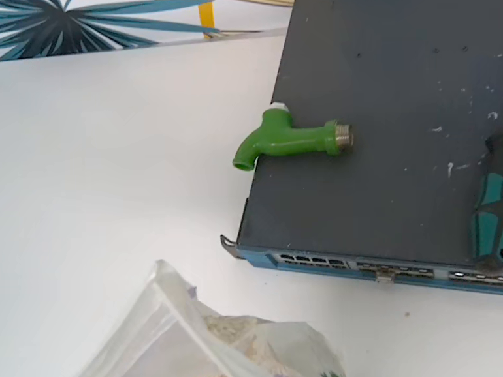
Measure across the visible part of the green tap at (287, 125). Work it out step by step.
Real size ≈ 4.3 cm
Endpoints: (284, 105), (293, 154)
Size in the image = sqrt((293 - 284)^2 + (154 - 105)^2) = 50 px
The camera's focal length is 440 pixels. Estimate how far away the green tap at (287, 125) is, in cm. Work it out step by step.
Depth = focal length * real size / size in the image = 440 * 4.3 / 50 = 37.8 cm
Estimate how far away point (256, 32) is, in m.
0.561
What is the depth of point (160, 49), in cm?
58.2
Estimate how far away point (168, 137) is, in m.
0.514
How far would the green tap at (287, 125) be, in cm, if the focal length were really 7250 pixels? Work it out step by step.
Depth = focal length * real size / size in the image = 7250 * 4.3 / 50 = 623.5 cm
